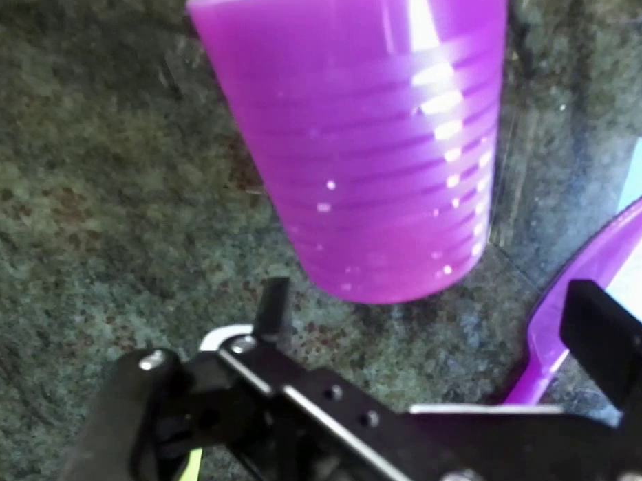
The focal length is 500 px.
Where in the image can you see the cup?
[369, 154]

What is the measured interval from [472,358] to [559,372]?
0.134ft

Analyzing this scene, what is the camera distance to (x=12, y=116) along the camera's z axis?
16.6 centimetres

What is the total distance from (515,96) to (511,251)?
59 mm

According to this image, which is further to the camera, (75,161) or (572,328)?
(75,161)

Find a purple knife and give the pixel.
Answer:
(554,317)

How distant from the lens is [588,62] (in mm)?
171

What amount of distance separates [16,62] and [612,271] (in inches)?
8.79

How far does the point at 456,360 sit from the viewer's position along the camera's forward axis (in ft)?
0.700

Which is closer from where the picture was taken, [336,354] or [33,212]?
[33,212]

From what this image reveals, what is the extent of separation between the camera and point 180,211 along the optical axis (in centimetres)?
18.1

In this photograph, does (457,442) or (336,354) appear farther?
(336,354)

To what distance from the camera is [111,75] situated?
16.3 centimetres

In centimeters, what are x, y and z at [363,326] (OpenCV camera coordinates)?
(1.7, 3.5, 20.4)

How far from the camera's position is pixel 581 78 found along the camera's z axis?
17.3 cm

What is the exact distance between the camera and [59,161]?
172 mm

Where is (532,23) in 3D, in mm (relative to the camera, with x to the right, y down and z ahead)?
(70, -71, 165)

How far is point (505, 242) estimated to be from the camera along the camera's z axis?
0.194 metres

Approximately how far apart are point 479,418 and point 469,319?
11.7cm
